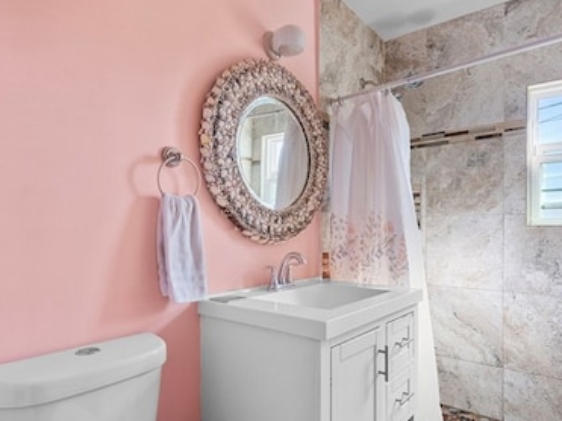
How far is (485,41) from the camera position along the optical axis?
2.41 meters

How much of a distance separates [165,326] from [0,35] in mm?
951

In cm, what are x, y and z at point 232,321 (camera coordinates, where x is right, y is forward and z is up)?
(-17, 138, -39)

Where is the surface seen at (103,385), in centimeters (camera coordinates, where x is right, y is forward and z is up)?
(-44, 99, -44)

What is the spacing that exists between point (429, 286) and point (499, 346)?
1.68 ft

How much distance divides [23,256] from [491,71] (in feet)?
8.15

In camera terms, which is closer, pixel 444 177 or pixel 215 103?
pixel 215 103

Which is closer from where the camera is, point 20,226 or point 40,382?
point 40,382

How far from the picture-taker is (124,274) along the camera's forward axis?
128cm

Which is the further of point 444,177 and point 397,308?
point 444,177

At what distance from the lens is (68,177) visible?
117 cm

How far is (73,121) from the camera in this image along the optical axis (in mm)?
1188

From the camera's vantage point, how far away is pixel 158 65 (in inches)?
55.8

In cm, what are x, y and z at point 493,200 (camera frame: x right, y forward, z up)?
(124, 229, 5)

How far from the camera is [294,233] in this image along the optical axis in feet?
6.16

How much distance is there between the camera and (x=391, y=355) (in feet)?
4.83

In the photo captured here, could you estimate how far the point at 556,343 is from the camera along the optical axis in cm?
206

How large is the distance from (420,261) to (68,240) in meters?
1.50

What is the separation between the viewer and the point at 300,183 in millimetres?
1954

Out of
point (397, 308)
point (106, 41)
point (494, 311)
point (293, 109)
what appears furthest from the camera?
point (494, 311)

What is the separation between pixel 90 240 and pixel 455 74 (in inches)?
89.2

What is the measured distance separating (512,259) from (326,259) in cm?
109

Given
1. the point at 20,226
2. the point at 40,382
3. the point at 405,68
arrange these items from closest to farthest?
the point at 40,382 → the point at 20,226 → the point at 405,68
